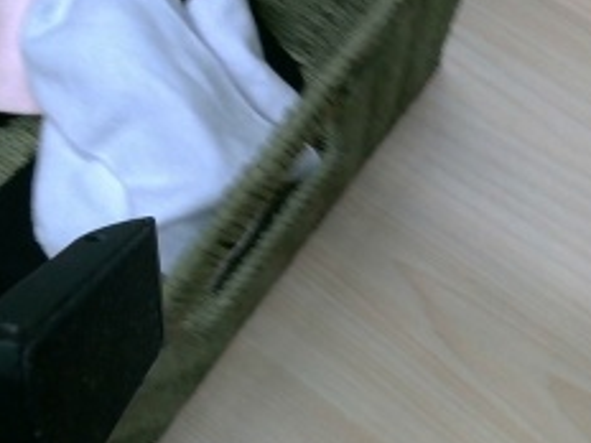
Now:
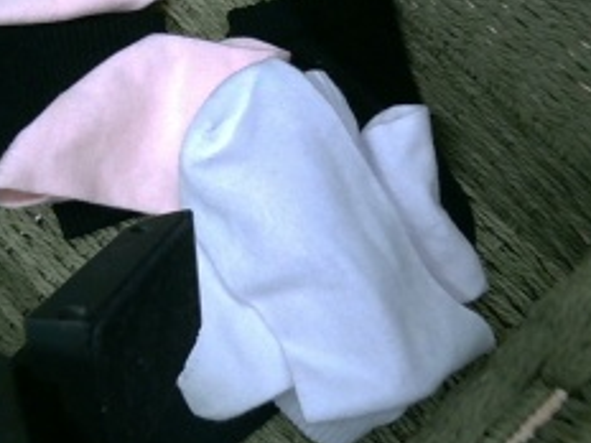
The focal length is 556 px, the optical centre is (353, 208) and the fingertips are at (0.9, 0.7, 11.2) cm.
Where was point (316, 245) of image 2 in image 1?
[134, 77]
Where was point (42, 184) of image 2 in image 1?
out of view
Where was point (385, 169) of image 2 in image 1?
[204, 28]
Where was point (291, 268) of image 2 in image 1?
[117, 102]
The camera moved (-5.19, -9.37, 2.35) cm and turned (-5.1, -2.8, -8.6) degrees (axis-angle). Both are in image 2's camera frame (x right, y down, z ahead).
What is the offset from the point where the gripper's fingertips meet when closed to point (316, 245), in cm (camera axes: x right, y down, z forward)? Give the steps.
In image 1: (134, 77)
Lens distortion: small
Without the rotation = (134, 77) rotated by (5.1, 2.8, 8.6) degrees = (185, -4)
Parallax in y = -4 - 245 = -249 px
Pixels from centre = -4 - 208 = -212 px
Depth = (focal length × move down - pixels from centre × move ahead) / parallax = (556 × (-9.37) - (-212) × 2.35) / (-249) = (-5209.72 - (-498.2)) / (-249) = -4711.52 / (-249) = 18.9 cm
Right of the camera = (x - centre x) × depth / focal length = (316 - 353) × 18.9 / 556 = -1.3 cm
Down from the camera = (y - centre y) × depth / focal length = (245 - 208) × 18.9 / 556 = 1.3 cm
Offset = (right, down, depth) - fingertips = (-1.3, 1.3, 18.9) - (0.9, 0.7, 11.2) = (-2.2, 0.6, 7.7) cm
Would the fingertips close on that exact spot? no
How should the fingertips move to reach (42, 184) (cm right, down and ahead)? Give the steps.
In image 1: out of view, so can't triangulate
Depth by eye ≈ 21.4 cm
Right of the camera = (x - centre x) × depth / focal length = (42 - 353) × 21.4 / 556 = -12.0 cm
Down from the camera = (y - centre y) × depth / focal length = (184 - 208) × 21.4 / 556 = -0.9 cm
Offset = (right, down, depth) - fingertips = (-12.0, -0.9, 21.4) - (0.9, 0.7, 11.2) = (-12.9, -1.6, 10.2) cm
Would the fingertips close on that exact spot? no
